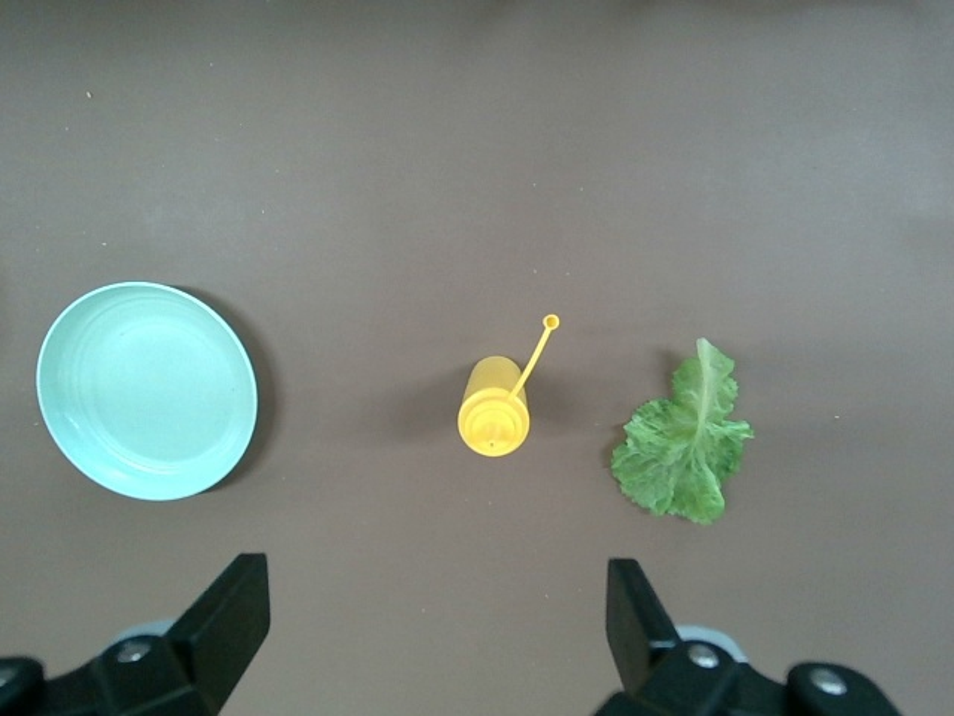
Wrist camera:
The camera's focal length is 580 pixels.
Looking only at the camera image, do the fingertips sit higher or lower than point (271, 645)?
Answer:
Higher.
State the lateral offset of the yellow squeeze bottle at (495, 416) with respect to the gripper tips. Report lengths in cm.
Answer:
2.2 cm right.
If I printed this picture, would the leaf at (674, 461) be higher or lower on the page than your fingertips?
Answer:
Higher.
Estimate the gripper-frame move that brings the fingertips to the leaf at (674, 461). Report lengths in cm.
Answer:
18.6 cm right, then 7.0 cm down, then 34.1 cm forward.
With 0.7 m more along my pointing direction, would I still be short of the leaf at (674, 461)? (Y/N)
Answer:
N.
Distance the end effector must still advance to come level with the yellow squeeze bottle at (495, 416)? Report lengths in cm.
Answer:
20.9 cm.
